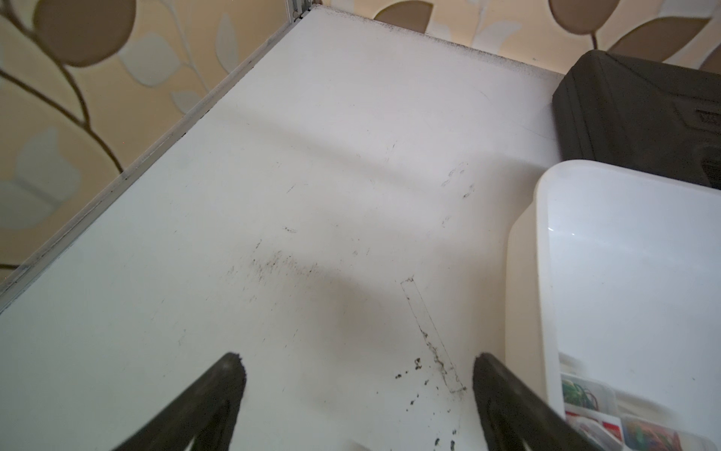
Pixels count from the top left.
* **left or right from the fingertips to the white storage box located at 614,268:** right
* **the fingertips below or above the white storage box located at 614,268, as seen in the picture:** below
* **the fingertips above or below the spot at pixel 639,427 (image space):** above
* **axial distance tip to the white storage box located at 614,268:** 4.9 in
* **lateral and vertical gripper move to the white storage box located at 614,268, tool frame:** right: 9.1 in, down: 1.9 in
